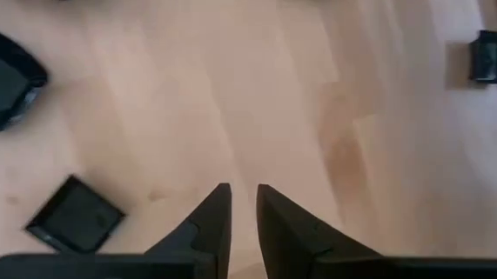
Using the camera on the wrist, should the hand be nudged up or down to point right at the square black plate near <74, 223>? Format: JSON

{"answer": "down"}

how far ahead of the gripper tips is the square black plate near <74, 223> along its axis
Answer in inches. Format: JSON

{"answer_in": 4.8}

From the wrist camera view, is the square black plate near <74, 223> on the gripper's left side? Format: JSON

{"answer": true}

